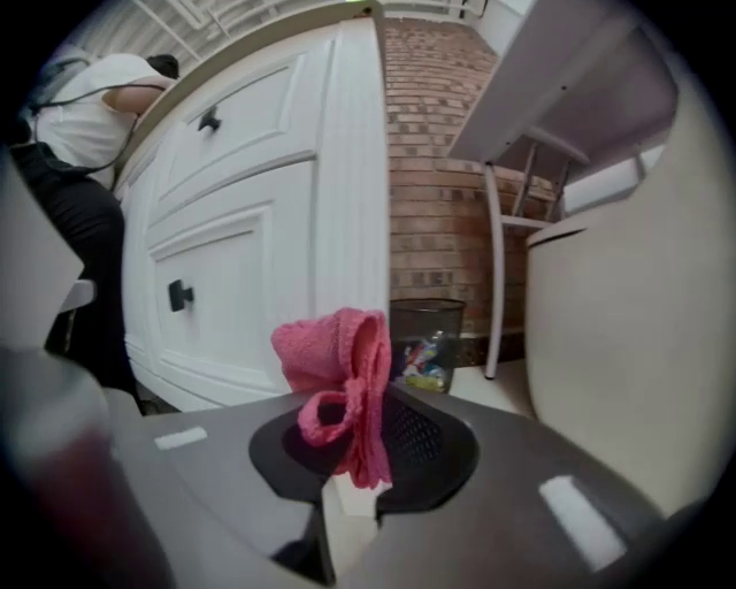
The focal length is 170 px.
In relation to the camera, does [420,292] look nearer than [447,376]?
No

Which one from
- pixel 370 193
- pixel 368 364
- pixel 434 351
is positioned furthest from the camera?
pixel 434 351

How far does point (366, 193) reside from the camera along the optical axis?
10.6cm

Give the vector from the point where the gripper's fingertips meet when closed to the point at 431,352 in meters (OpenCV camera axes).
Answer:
(0.172, 0.097, 0.322)

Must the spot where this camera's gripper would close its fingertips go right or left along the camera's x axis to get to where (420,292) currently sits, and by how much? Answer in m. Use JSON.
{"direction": "right", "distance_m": 0.192}

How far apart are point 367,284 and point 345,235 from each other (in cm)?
3.6

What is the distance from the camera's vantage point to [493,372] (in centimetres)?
49.7

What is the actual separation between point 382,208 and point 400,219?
53.4 cm

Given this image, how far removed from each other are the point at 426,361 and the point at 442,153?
74.8cm

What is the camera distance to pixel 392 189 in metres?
0.573

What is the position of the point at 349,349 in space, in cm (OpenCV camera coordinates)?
(-0.9, 2.5, 7.7)

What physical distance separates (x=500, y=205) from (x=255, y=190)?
76.0cm

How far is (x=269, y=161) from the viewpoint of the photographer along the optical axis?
11.0 cm

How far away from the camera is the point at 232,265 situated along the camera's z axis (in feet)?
0.405

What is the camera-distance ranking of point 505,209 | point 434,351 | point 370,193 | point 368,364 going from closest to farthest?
point 368,364, point 370,193, point 434,351, point 505,209

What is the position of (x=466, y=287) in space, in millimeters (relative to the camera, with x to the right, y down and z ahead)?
(358, -31, 589)

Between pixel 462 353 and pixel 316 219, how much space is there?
693 mm

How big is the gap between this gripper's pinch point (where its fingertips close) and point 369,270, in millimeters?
70

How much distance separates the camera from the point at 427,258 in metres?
0.591

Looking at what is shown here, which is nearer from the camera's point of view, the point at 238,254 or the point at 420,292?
the point at 238,254

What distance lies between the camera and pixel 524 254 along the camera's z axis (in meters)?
0.532

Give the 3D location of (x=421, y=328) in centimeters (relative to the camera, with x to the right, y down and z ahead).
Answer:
(13.3, 8.3, 42.4)

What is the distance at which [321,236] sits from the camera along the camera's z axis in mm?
112

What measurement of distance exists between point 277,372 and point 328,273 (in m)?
0.094

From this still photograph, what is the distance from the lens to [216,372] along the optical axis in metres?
0.139

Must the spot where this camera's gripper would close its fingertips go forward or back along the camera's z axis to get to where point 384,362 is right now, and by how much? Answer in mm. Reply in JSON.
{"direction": "back", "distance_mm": 18}

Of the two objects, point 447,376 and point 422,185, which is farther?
point 422,185
